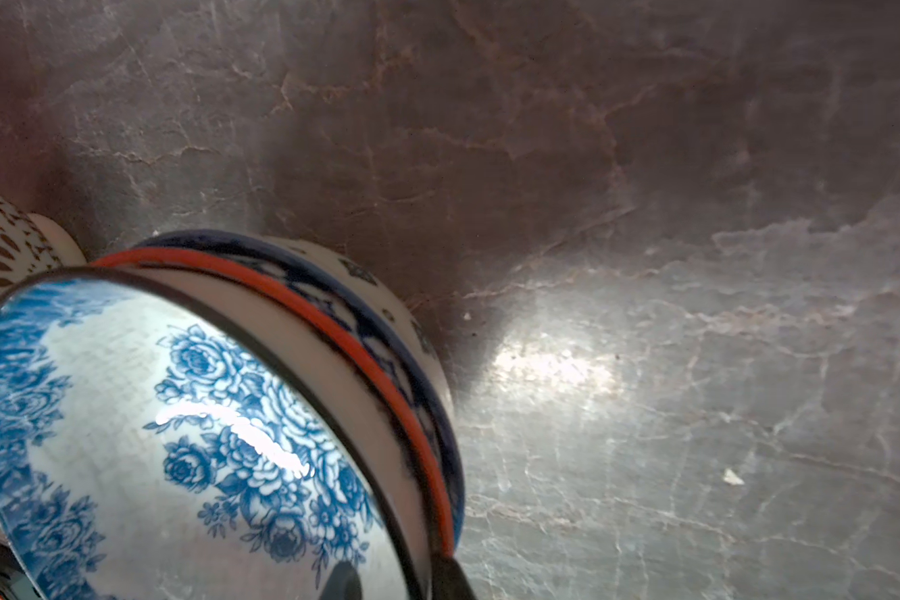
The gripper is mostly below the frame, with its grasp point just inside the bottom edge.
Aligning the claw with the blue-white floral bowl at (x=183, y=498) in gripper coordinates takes 67 millimetres left and 22 millimetres down.
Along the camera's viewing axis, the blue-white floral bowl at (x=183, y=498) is 146 millimetres out.
